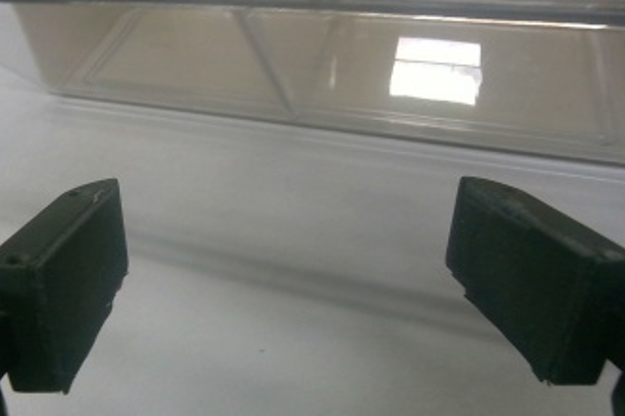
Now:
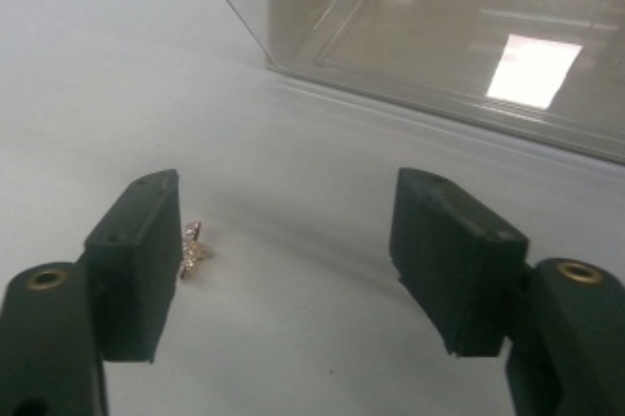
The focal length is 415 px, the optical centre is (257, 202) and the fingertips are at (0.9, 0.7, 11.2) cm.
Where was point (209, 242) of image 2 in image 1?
out of view
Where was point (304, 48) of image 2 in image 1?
[78, 72]
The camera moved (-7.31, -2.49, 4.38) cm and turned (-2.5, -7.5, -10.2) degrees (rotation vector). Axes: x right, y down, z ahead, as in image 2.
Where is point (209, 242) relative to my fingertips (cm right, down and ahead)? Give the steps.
Match in image 1: out of view, so can't triangulate
Depth ≈ 13.5 cm
Right of the camera = (x − centre x) × depth ÷ focal length = (209 − 257) × 13.5 ÷ 415 = -1.6 cm
Down from the camera = (y − centre y) × depth ÷ focal length = (242 − 202) × 13.5 ÷ 415 = 1.3 cm
From the fingertips = (right, down, depth) − fingertips = (-1.6, 1.3, 13.5) − (0.9, 0.7, 11.2) = (-2.5, 0.6, 2.3) cm
Would closing now pinch that exact spot? no
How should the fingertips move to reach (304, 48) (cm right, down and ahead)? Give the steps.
Match in image 1: (78, 72)
Lens distortion: small
With the camera's turn undone = (78, 72) rotated by (2.5, 7.5, 10.2) degrees = (163, 34)
Disparity in x = 163 − 304 = -141 px
Pixels from centre = 163 − 257 = -94 px
Depth = (focal length × move right − pixels from centre × move ahead) ÷ disparity = (415 × (-7.31) − (-94) × 4.38) ÷ (-141) = (-3033.65 − (-411.72)) ÷ (-141) = -2621.93 ÷ (-141) = 18.6 cm
Right of the camera = (x − centre x) × depth ÷ focal length = (304 − 257) × 18.6 ÷ 415 = 2.1 cm
Down from the camera = (y − centre y) × depth ÷ focal length = (48 − 202) × 18.6 ÷ 415 = -6.9 cm
From the fingertips = (right, down, depth) − fingertips = (2.1, -6.9, 18.6) − (0.9, 0.7, 11.2) = (1.2, -7.6, 7.4) cm
Would closing now pinch that exact spot? no
